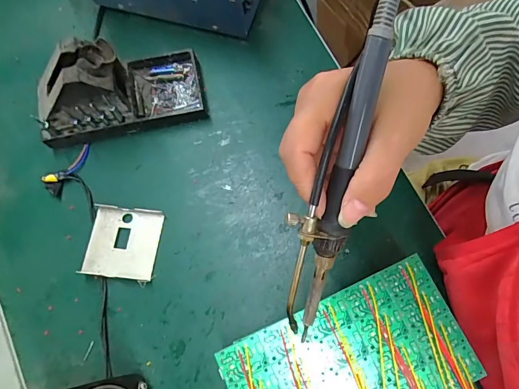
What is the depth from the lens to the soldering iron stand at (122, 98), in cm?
35.8
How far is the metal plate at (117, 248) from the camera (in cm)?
35.3
